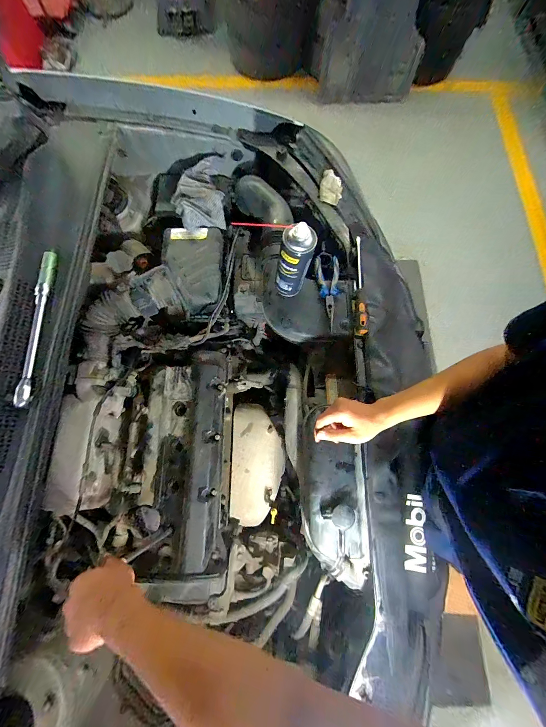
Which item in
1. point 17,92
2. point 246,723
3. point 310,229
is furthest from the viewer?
point 17,92

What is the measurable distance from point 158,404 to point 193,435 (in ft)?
0.402

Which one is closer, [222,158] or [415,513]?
[415,513]

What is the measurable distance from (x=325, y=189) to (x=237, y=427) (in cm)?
68.1

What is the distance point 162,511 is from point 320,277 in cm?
66.4

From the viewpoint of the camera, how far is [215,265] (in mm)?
726

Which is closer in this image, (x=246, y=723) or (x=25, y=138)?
(x=246, y=723)

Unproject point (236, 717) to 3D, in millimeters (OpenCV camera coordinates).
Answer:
(-35, 342, 259)

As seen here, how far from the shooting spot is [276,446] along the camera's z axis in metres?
0.765

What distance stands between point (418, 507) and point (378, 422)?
0.327 m

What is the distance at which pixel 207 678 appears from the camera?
0.285 m

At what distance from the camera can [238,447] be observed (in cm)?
74.3

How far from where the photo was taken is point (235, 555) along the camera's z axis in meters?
0.630

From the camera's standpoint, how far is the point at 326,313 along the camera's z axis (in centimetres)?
61.9

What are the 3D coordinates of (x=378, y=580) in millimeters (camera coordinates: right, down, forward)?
(195, 401, 494)

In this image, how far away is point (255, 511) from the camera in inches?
27.59

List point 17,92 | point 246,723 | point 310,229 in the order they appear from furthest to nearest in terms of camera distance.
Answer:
point 17,92
point 310,229
point 246,723

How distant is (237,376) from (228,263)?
0.325 meters

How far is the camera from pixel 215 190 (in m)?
0.739

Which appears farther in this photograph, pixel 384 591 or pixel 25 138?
pixel 25 138

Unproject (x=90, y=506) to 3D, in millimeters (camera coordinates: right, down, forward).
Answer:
(-424, 333, 621)

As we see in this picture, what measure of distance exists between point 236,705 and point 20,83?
3.920ft

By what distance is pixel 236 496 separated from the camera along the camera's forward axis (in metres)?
0.700
